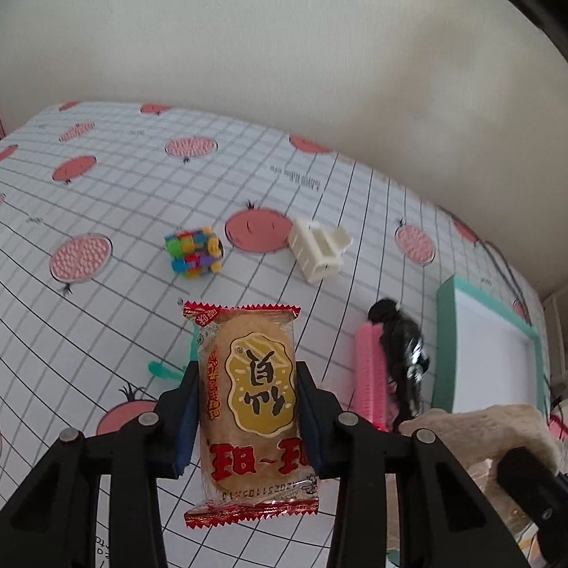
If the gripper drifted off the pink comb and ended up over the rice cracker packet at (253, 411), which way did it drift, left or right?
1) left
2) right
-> 1
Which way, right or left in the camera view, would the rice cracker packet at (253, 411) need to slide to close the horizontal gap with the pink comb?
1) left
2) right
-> 2
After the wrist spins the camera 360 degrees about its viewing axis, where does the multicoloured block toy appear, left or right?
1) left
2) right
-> 1
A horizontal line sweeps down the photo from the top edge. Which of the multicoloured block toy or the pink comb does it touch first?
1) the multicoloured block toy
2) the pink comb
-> 1
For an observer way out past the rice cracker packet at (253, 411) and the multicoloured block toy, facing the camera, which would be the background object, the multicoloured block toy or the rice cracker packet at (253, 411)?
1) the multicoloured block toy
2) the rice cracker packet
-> 2
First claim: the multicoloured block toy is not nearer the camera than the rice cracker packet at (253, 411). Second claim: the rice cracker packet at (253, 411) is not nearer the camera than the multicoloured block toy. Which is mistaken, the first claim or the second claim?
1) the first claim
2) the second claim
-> 2
